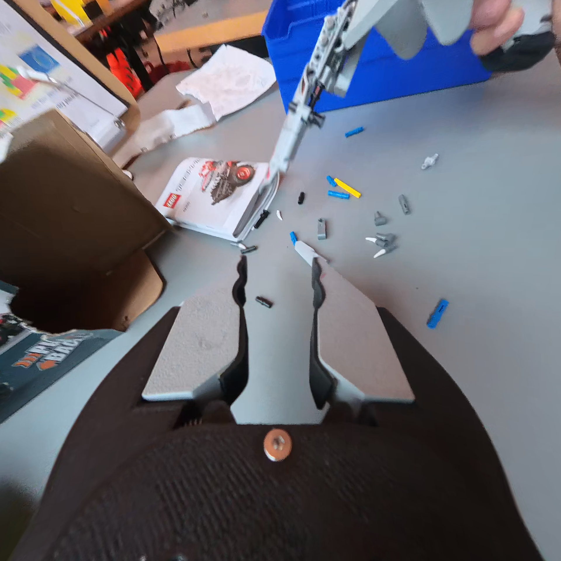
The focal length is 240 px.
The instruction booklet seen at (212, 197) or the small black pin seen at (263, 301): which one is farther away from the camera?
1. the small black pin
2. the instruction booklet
2. the instruction booklet
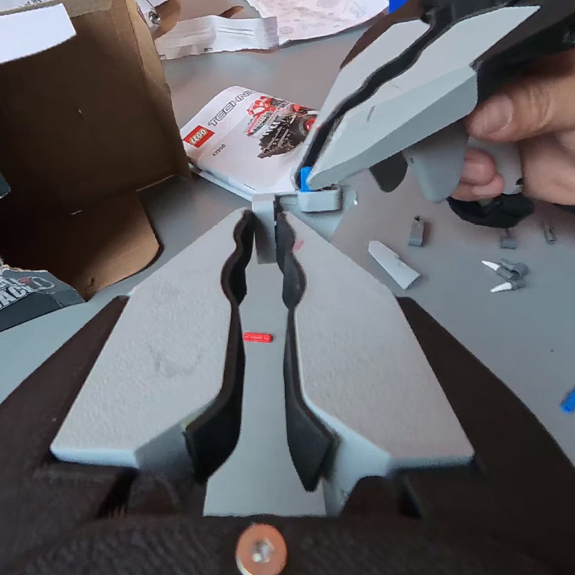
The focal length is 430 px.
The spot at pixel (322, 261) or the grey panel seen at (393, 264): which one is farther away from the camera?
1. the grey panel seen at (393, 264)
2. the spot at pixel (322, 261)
1. the grey panel seen at (393, 264)
